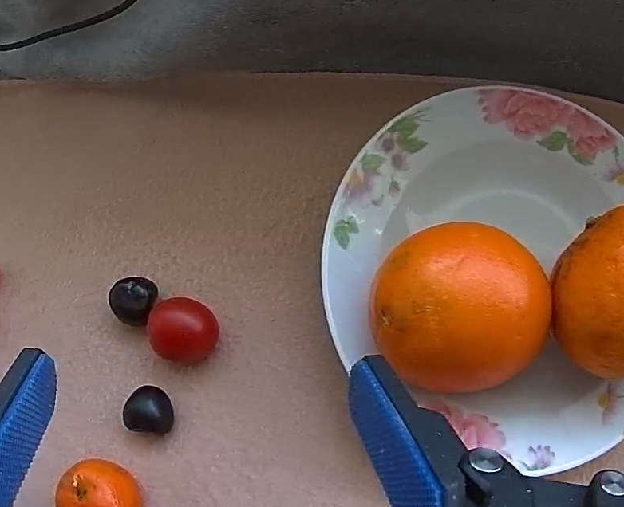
The point at [397, 450] lies at roughly 8.6 centimetres from the camera.
From the point at [359, 334] to the point at [405, 489] it is 11.3 centimetres.
The range from the camera to the point at [369, 341] is 19.3 centimetres.
The distance from the camera to the point at [45, 398] is 9.3 centimetres.
The difference in camera distance, the point at [359, 334] minus the point at [405, 489], is 11.2 centimetres.
The range from the camera to the point at [541, 439] is 16.8 centimetres.
The depth of the point at [210, 218] is 25.1 centimetres.
